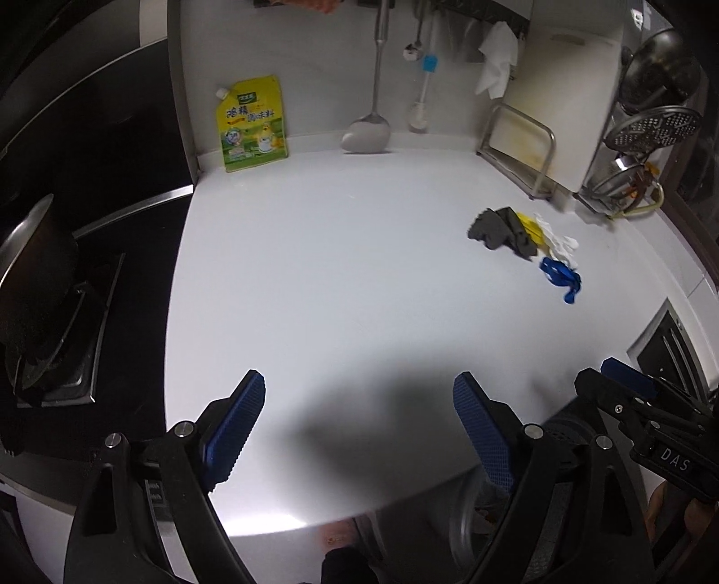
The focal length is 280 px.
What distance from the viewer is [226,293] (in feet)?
0.91

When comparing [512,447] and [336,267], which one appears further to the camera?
[336,267]

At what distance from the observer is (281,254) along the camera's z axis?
0.32 metres

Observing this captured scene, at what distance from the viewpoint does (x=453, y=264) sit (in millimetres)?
334

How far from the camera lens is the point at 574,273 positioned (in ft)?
1.07

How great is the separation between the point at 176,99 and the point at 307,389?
0.47m

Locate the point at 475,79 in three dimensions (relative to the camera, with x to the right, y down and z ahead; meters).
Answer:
(0.270, -0.516, 0.444)

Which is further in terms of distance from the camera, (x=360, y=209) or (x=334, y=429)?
(x=360, y=209)

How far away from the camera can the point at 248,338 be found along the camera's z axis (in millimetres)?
248

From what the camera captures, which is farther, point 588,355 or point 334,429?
point 588,355

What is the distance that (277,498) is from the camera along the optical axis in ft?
0.54

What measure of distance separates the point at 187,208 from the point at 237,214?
0.11 metres

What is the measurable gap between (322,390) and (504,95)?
73.8cm

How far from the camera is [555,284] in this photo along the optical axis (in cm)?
33.4

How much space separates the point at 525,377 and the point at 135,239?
0.57m

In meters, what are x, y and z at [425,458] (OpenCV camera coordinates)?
(0.054, 0.130, 0.195)

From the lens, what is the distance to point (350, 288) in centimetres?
29.6

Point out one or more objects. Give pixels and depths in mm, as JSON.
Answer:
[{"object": "blue scrap", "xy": [561, 274], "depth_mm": 328}, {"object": "white tabletop", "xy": [337, 270], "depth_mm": 310}, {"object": "yellow scrap", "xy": [532, 225], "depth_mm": 387}, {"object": "crumpled grey rag", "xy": [499, 229], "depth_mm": 346}, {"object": "yellow-green pouch", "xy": [252, 124], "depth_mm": 409}]
